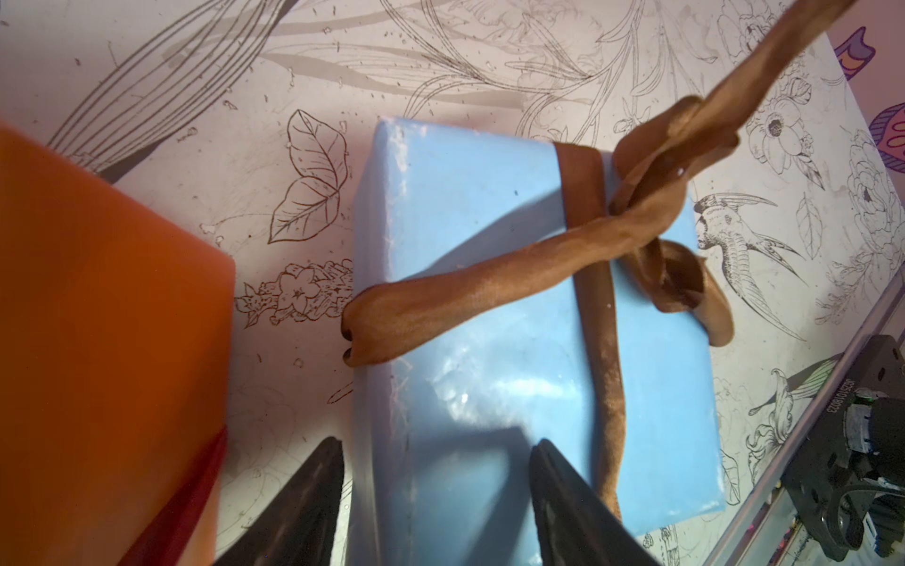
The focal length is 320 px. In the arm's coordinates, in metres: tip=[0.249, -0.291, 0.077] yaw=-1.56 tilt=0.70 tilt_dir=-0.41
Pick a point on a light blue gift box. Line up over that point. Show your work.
Light blue gift box: pixel (465, 205)
Going straight down, the gripper lands at: (438, 457)
Offset right in the picture ≈ 0.005 m
Offset up in the picture ≈ 0.070 m
Picture right, in the arm's axes = (cos(yaw), sin(yaw)) = (cos(-1.56), sin(-1.56)) = (0.011, -1.000)
Picture up, in the arm's axes = (-sin(yaw), cos(yaw)) = (1.000, 0.011)
Move = offset right * picture right + offset up * picture up = 0.005 * (0.011, -1.000) + 0.070 * (1.000, 0.011) = (0.070, -0.004) m
Target = tip + move = (0.249, -0.291) + (0.070, -0.004) = (0.319, -0.295) m
Distance to move = sqrt(0.070^2 + (-0.004)^2) = 0.070 m
Lined up before moving (within 0.02 m)? 0.070 >= 0.02, so no
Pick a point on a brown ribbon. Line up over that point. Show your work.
Brown ribbon: pixel (465, 289)
Going straight down, the gripper lands at: (438, 457)
Offset right in the picture ≈ 0.001 m
Offset up in the picture ≈ 0.045 m
Picture right, in the arm's axes = (cos(yaw), sin(yaw)) = (cos(-1.56), sin(-1.56)) = (0.011, -1.000)
Picture up, in the arm's axes = (-sin(yaw), cos(yaw)) = (1.000, 0.011)
Move = offset right * picture right + offset up * picture up = 0.001 * (0.011, -1.000) + 0.045 * (1.000, 0.011) = (0.045, -0.001) m
Target = tip + move = (0.249, -0.291) + (0.045, -0.001) = (0.294, -0.292) m
Distance to move = sqrt(0.045^2 + (-0.001)^2) = 0.045 m
Lined up before moving (within 0.02 m)? 0.045 >= 0.02, so no
